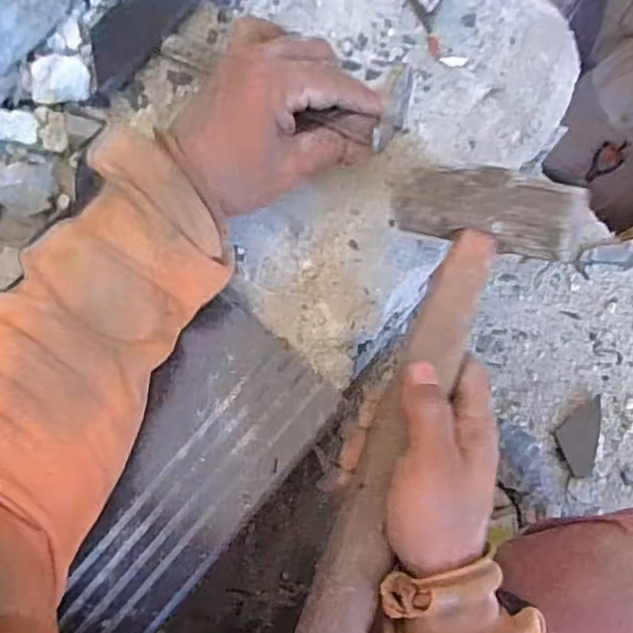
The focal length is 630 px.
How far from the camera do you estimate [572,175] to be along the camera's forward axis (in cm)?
257.2

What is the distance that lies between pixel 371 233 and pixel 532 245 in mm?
120

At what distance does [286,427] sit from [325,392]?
3.3cm

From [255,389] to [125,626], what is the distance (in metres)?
0.167

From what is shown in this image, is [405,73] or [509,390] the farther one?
[509,390]

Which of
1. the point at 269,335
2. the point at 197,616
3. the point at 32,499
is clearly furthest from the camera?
the point at 197,616

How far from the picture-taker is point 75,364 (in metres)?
0.338

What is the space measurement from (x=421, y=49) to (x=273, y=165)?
15.3cm

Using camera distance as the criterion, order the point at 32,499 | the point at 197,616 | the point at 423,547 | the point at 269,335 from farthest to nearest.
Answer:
the point at 197,616 > the point at 269,335 > the point at 32,499 > the point at 423,547

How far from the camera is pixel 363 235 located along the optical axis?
0.423 meters

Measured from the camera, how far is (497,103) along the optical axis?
43.7cm

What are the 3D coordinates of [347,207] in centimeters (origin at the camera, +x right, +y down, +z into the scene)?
(2.3, -6.6, 42.7)

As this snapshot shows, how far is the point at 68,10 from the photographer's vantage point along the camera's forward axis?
434 millimetres

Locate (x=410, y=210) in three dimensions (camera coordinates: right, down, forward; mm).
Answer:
(54, -55, 359)

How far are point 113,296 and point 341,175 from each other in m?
0.167

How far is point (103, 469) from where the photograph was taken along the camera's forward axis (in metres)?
0.364

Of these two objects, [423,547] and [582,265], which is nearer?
[423,547]

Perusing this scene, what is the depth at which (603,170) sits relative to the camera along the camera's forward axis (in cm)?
244.1

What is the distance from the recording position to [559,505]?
0.531m

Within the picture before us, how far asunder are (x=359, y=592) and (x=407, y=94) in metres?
0.315

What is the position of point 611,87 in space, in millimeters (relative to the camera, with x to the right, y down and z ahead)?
(1030, -762, 2254)

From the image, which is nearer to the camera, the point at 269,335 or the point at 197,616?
the point at 269,335

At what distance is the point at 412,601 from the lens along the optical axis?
0.957 ft
